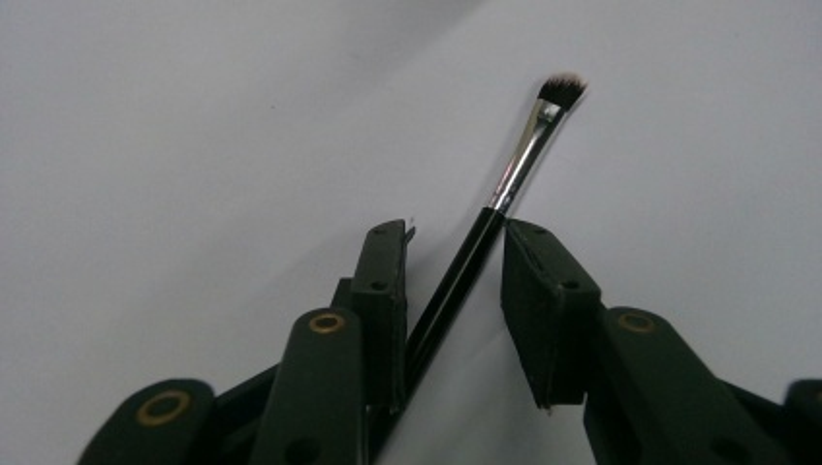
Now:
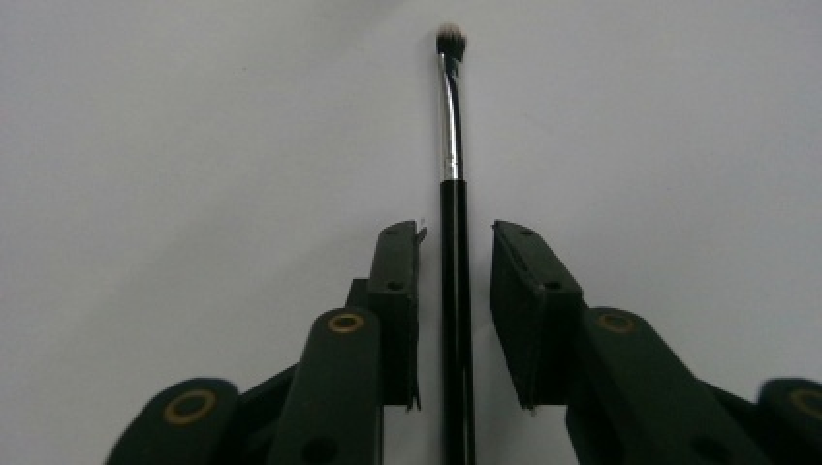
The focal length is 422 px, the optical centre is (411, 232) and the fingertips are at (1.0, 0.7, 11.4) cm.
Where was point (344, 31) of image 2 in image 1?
[373, 70]
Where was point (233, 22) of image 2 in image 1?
[260, 54]
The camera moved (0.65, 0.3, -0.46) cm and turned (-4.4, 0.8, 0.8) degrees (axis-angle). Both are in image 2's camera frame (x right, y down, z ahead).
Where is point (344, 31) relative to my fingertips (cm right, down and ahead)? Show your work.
In image 1: (373, 70)
Lens distortion: small
With the camera's turn undone = (373, 70) rotated by (4.4, -0.8, -0.8) degrees = (363, 32)
Disparity in x = 363 - 344 = 19 px
Pixels from centre = 363 - 411 = -48 px
Depth = (focal length * move right - pixels from centre * move ahead) / disparity = (422 * 0.65 - (-48) * (-0.46)) / 19 = (274.3 - 22.08) / 19 = 252.22 / 19 = 13.3 cm
Right of the camera = (x - centre x) * depth / focal length = (344 - 411) * 13.3 / 422 = -2.1 cm
Down from the camera = (y - centre y) * depth / focal length = (31 - 232) * 13.3 / 422 = -6.3 cm
From the fingertips = (right, down, depth) - fingertips = (-2.1, -6.3, 13.3) - (1.0, 0.7, 11.4) = (-3.1, -7.0, 1.9) cm
Between the fingers? no
